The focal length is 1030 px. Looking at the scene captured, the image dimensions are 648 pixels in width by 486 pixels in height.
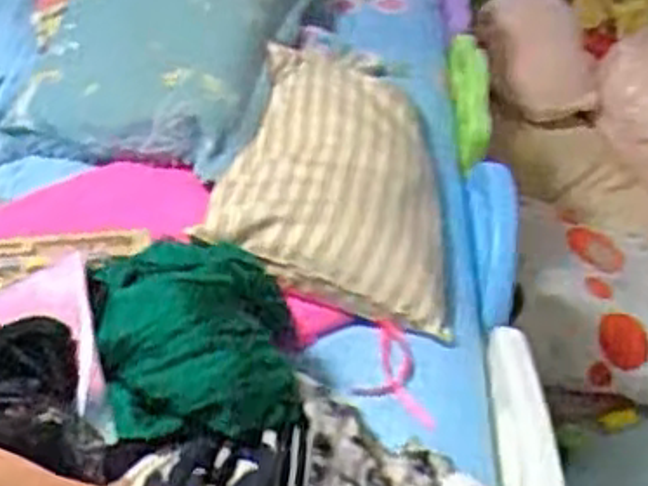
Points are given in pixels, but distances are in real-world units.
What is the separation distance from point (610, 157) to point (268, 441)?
133.4cm

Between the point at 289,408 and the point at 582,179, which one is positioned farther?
the point at 582,179

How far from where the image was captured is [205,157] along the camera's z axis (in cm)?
142.3

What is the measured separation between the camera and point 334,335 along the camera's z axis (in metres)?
1.258

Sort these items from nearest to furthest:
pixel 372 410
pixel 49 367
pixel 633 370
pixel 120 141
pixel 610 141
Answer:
pixel 49 367, pixel 372 410, pixel 120 141, pixel 633 370, pixel 610 141

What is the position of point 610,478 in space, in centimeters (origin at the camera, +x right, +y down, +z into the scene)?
(49.4, 40.6, 185.4)

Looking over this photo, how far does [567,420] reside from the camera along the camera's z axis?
6.203 feet

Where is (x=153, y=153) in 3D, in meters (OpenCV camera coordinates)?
(-0.247, -0.130, 1.471)

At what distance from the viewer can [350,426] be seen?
1059 millimetres

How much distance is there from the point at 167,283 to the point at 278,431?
18.5cm

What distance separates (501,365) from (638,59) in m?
1.074

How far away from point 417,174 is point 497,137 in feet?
2.067

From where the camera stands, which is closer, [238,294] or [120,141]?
[238,294]

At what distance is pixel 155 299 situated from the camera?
40.07 inches

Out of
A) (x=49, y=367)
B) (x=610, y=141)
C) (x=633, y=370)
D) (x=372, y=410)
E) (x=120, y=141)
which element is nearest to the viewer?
(x=49, y=367)

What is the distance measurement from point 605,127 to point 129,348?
1.374m

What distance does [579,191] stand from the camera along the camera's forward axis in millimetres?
2120

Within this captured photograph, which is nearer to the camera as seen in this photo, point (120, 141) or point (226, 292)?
point (226, 292)

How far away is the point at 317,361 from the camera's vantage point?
1.242 meters

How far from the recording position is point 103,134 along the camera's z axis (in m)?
1.506

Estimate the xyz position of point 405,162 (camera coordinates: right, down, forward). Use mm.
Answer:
(111, -111, 1418)

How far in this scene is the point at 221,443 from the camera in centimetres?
98.4

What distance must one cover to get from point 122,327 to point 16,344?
110 millimetres
